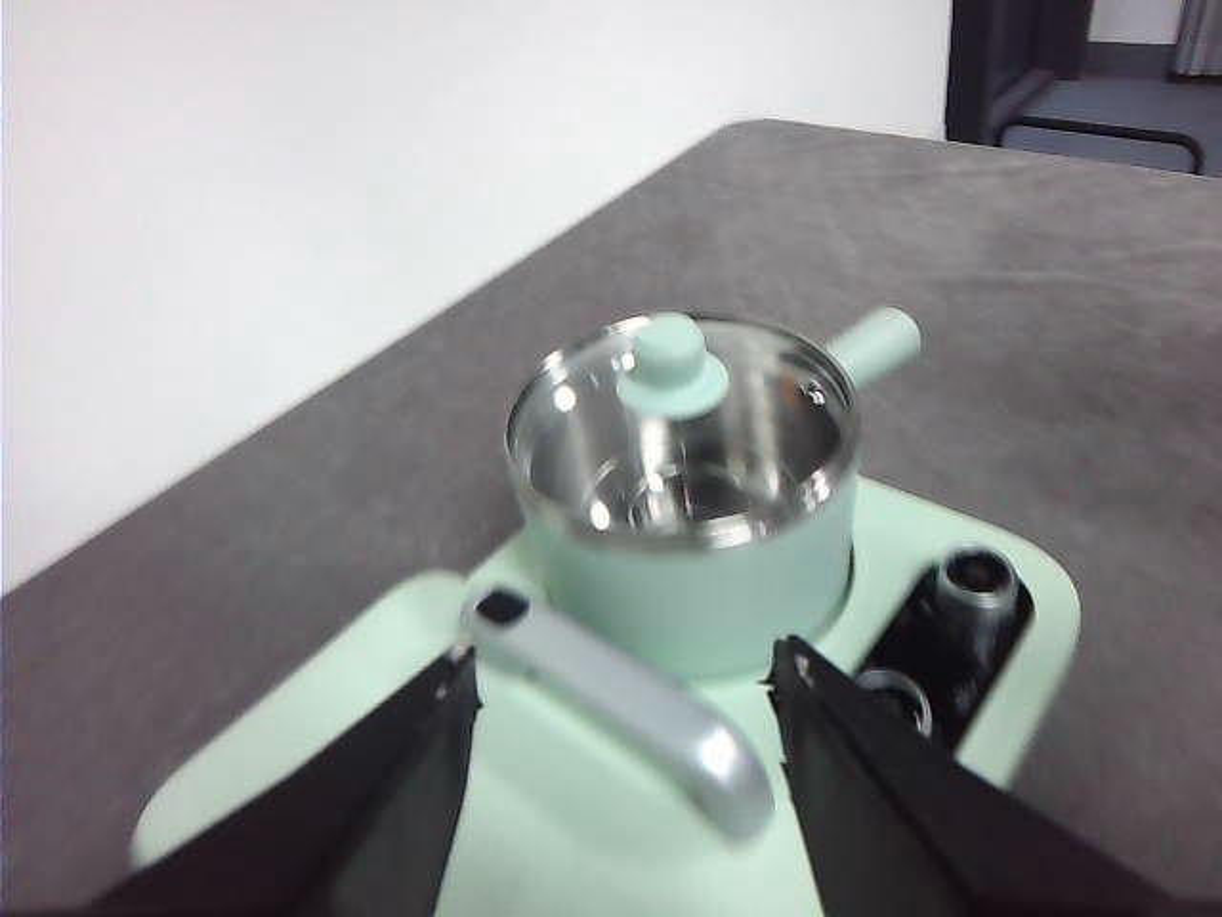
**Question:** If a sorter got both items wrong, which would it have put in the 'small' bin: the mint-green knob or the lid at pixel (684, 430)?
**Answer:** the lid

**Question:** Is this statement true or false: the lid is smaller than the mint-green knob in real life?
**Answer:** false

